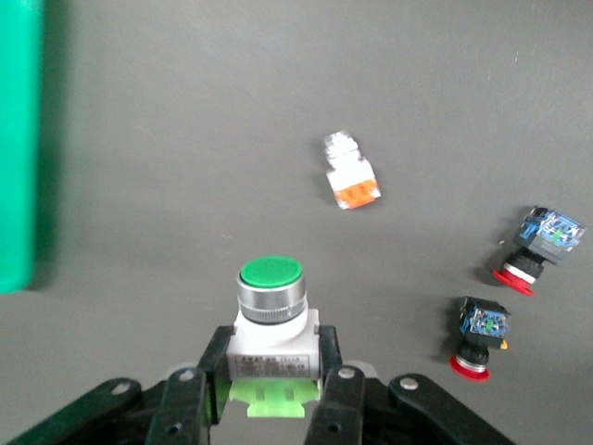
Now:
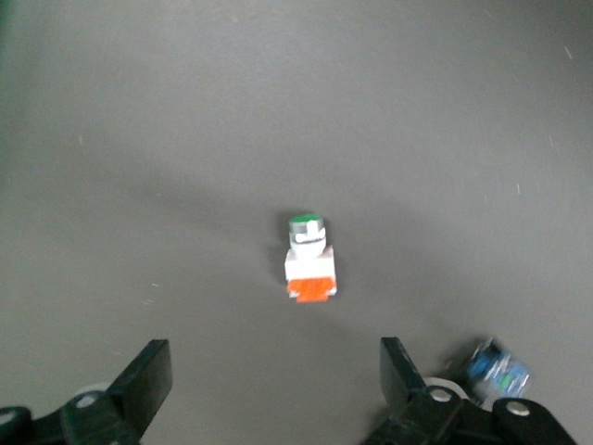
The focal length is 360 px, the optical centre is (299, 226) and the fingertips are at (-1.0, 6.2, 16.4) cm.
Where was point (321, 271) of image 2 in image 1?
[362, 177]
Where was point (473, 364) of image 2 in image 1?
[524, 231]
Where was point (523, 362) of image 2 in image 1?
[570, 217]
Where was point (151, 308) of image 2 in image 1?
[228, 259]
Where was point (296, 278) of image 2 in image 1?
[343, 188]
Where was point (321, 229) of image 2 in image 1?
[352, 140]
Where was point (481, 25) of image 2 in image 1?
out of view
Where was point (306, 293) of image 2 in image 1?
[354, 200]
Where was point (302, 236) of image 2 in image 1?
[336, 149]
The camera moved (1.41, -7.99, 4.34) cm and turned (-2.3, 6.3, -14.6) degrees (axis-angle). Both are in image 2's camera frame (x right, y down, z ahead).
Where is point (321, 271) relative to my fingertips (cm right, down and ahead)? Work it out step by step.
Match in image 1: (362, 177)
Lens distortion: small
Without the rotation = (362, 177) rotated by (2.3, -6.3, 14.6) degrees = (334, 176)
Shift in y = 176 - 271 = -95 px
Pixels from centre = 176 - 226 = -50 px
Depth = (focal length · move down - pixels from centre · move ahead) / shift = (360 · (-7.99) - (-50) · 4.34) / (-95) = (-2876.4 - (-217)) / (-95) = -2659.4 / (-95) = 28.0 cm
Right of the camera = (x - centre x) · depth / focal length = (321 - 299) · 28.0 / 360 = 1.7 cm
Down from the camera = (y - centre y) · depth / focal length = (271 - 226) · 28.0 / 360 = 3.5 cm
From the fingertips = (right, down, depth) - fingertips = (1.7, 3.5, 28.0) - (-1.0, 6.2, 16.4) = (2.7, -2.7, 11.6) cm
Is that point where the fingertips would close? no
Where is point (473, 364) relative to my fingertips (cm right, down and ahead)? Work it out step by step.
Match in image 1: (524, 231)
Lens distortion: small
Without the rotation = (524, 231) rotated by (2.3, -6.3, 14.6) degrees = (466, 265)
Shift in y = 265 - 364 = -99 px
Pixels from centre = 265 - 226 = 39 px
Depth = (focal length · move down - pixels from centre · move ahead) / shift = (360 · (-7.99) - 39 · 4.34) / (-99) = (-2876.4 - 169.26) / (-99) = -3045.66 / (-99) = 30.8 cm
Right of the camera ≈ 15.0 cm
Down from the camera ≈ 12.0 cm
From the fingertips = (right, down, depth) - fingertips = (15.0, 12.0, 30.8) - (-1.0, 6.2, 16.4) = (16.0, 5.8, 14.4) cm
Is that point where the fingertips would close? no
